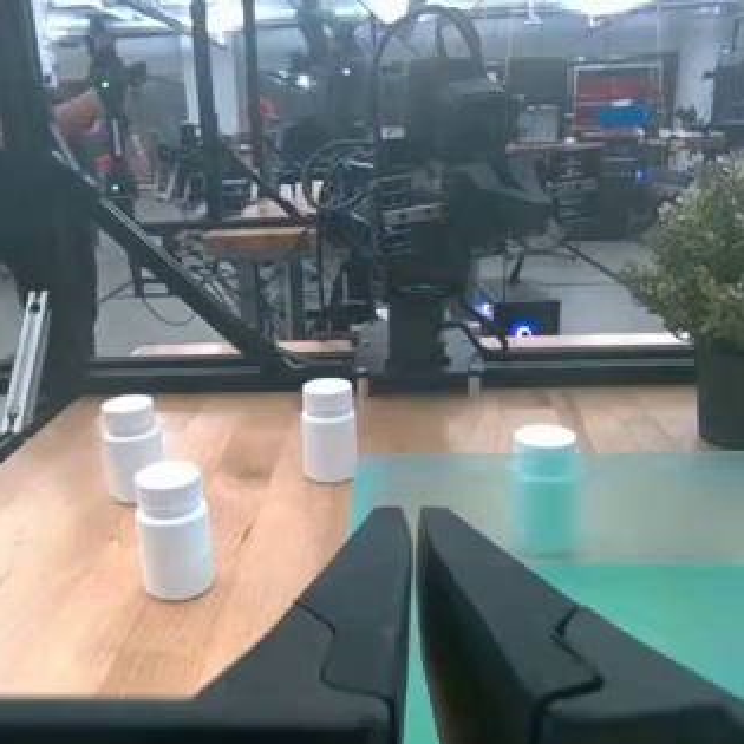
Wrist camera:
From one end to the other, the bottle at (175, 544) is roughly 7.6 cm.
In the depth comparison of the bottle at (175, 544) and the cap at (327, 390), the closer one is the bottle.
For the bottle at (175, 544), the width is 3.9 cm.
